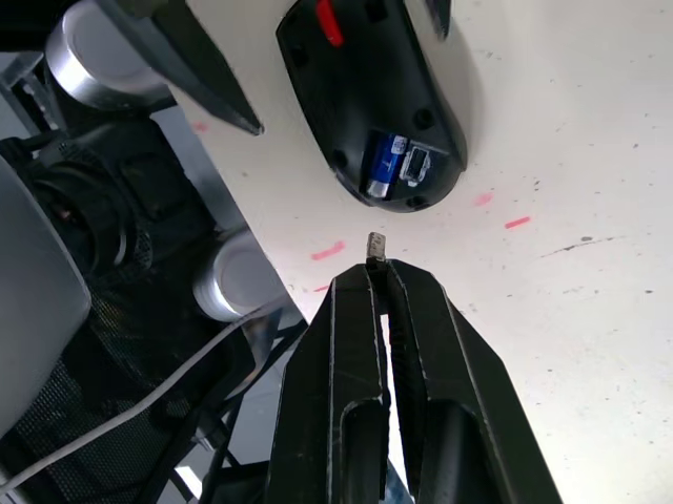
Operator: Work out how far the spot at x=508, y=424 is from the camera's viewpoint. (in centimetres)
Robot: 5.8 cm.
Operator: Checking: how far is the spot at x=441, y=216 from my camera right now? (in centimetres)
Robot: 20.5 cm.
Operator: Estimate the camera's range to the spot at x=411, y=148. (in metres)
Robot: 0.174 m.
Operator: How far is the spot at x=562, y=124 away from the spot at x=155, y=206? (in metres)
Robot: 0.315 m.
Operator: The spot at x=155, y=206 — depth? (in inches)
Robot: 14.1 in.
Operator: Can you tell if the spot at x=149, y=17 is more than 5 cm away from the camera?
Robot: Yes.
